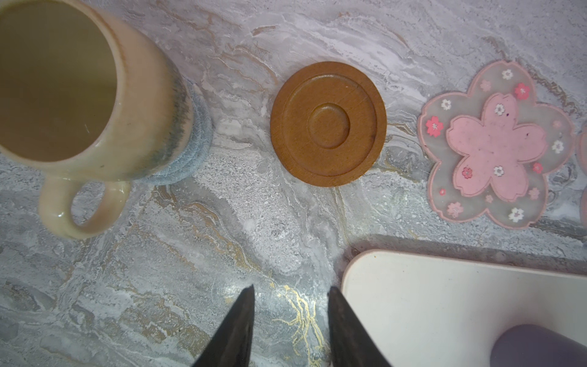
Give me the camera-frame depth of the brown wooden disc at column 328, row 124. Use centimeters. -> 19.8 centimeters
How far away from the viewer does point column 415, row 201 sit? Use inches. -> 8.2 inches
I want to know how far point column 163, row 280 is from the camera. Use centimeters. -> 20.9 centimeters
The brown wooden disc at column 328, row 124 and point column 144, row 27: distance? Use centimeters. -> 19.7 centimeters
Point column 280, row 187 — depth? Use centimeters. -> 20.6 centimeters
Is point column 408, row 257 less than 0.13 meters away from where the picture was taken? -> no
